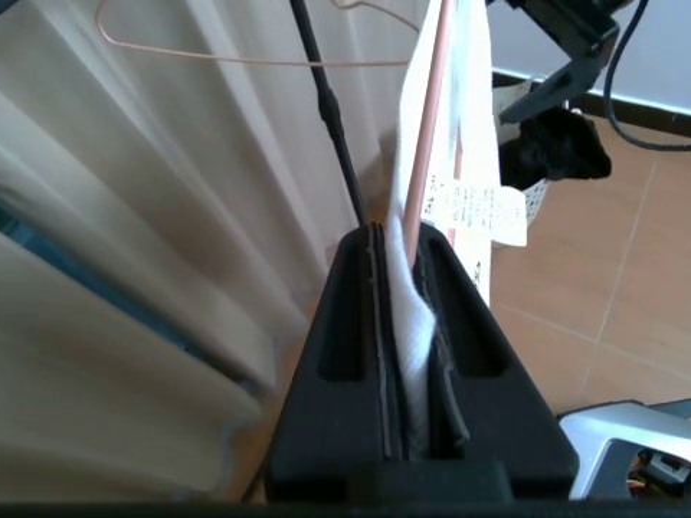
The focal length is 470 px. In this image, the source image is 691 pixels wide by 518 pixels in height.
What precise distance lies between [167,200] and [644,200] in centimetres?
140.7

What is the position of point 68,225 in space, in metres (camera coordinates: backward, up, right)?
(-0.693, 0.050, -0.408)

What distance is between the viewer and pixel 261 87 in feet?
3.197

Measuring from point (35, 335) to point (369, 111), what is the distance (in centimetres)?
102.1

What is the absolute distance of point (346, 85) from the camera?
1.218 meters

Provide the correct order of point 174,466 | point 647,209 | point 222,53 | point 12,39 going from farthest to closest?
point 647,209
point 174,466
point 222,53
point 12,39

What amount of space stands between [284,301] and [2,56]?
3.041ft

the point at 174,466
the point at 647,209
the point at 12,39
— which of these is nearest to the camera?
the point at 12,39

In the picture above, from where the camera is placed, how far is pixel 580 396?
3.970ft

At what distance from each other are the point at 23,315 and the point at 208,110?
1.508 ft

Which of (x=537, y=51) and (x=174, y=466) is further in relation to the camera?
(x=537, y=51)

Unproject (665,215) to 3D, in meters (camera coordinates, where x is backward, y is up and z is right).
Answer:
(-1.407, 0.136, 0.992)

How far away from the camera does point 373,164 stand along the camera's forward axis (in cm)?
156.6

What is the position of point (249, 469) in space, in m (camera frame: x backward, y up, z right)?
(-1.313, -0.595, -0.270)

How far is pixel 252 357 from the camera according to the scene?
4.359 feet

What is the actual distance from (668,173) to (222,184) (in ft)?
4.595

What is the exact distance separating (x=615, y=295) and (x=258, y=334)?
3.434ft

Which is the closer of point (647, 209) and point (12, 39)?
point (12, 39)

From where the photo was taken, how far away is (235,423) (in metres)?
1.352

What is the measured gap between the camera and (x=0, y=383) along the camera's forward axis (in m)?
0.684

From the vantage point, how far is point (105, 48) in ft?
2.149

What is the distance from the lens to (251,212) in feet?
3.765

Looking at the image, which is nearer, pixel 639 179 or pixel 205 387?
pixel 205 387
